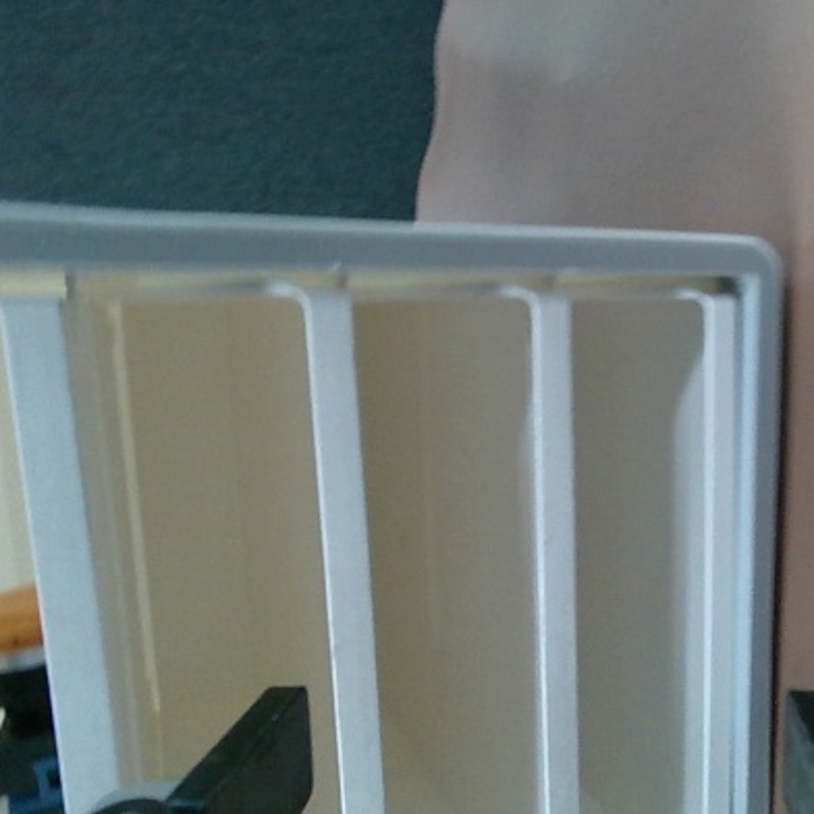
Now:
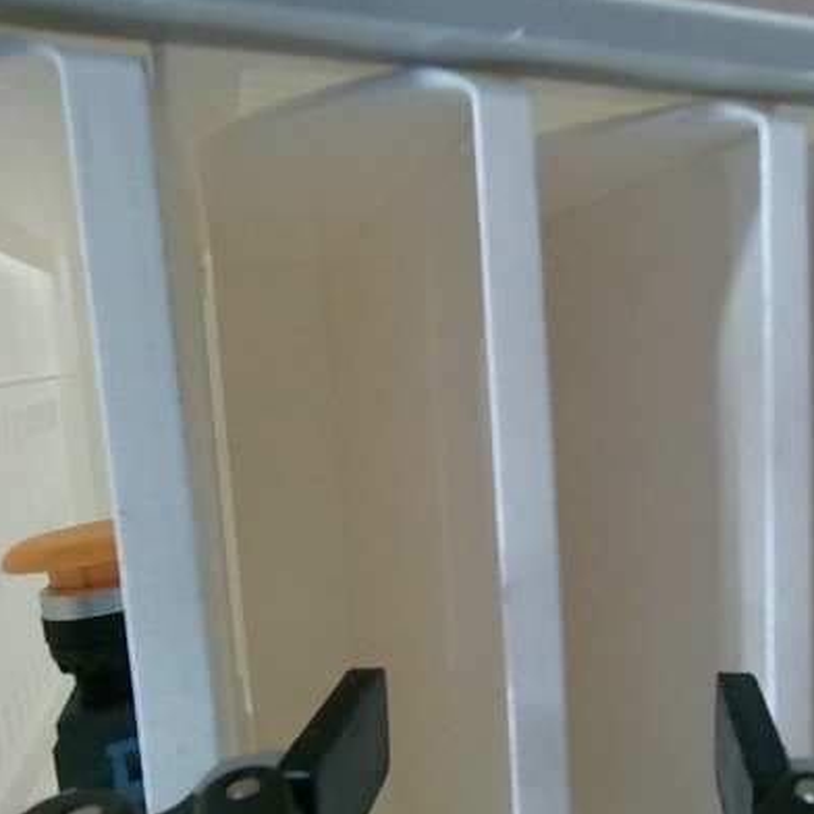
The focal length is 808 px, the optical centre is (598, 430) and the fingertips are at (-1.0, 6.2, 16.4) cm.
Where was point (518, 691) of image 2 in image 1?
[343, 720]
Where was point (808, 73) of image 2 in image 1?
[567, 268]
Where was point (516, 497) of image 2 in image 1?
[340, 584]
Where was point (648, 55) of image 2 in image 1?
[441, 266]
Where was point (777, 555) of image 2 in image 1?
[547, 612]
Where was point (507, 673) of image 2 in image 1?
[335, 707]
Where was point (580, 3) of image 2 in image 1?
[387, 239]
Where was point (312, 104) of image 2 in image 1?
[194, 292]
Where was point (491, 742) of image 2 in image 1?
[330, 752]
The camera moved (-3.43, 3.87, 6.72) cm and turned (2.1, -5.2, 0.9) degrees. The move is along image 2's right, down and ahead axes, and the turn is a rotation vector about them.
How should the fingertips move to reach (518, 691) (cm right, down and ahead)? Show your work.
In image 1: (343, 720)
Lens distortion: small
With the camera's turn undone = (343, 720) rotated by (-2.1, 5.2, -0.9) degrees = (423, 750)
Shift in x = 423 − 518 = -95 px
Pixels from centre = 423 − 598 = -175 px
Depth = (focal length × move right − pixels from centre × move ahead) / shift = (808 × (-3.43) − (-175) × 6.72) / (-95) = (-2771.44 − (-1176)) / (-95) = -1595.44 / (-95) = 16.8 cm
Right of the camera = (x − centre x) × depth / focal length = (518 − 598) × 16.8 / 808 = -1.7 cm
Down from the camera = (y − centre y) × depth / focal length = (691 − 430) × 16.8 / 808 = 5.4 cm
From the fingertips = (right, down, depth) − fingertips = (-1.7, 5.4, 16.8) − (-1.0, 6.2, 16.4) = (-0.7, -0.8, 0.4) cm
If I closed now, would that point be between the fingertips? yes
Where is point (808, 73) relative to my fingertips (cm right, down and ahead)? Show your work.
In image 1: (567, 268)
Lens distortion: small
With the camera's turn undone = (567, 268) rotated by (-2.1, 5.2, -0.9) degrees = (638, 298)
Shift in y = 298 − 73 = 225 px
Pixels from centre = 298 − 430 = -132 px
Depth = (focal length × move down − pixels from centre × move ahead) / shift = (808 × 3.87 − (-132) × 6.72) / 225 = (3126.96 − (-887.04)) / 225 = 4014 / 225 = 17.8 cm
Right of the camera = (x − centre x) × depth / focal length = (808 − 598) × 17.8 / 808 = 4.6 cm
Down from the camera = (y − centre y) × depth / focal length = (73 − 430) × 17.8 / 808 = -7.9 cm
From the fingertips = (right, down, depth) − fingertips = (4.6, -7.9, 17.8) − (-1.0, 6.2, 16.4) = (5.6, -14.1, 1.4) cm
If I closed now, would that point be between the fingertips? no
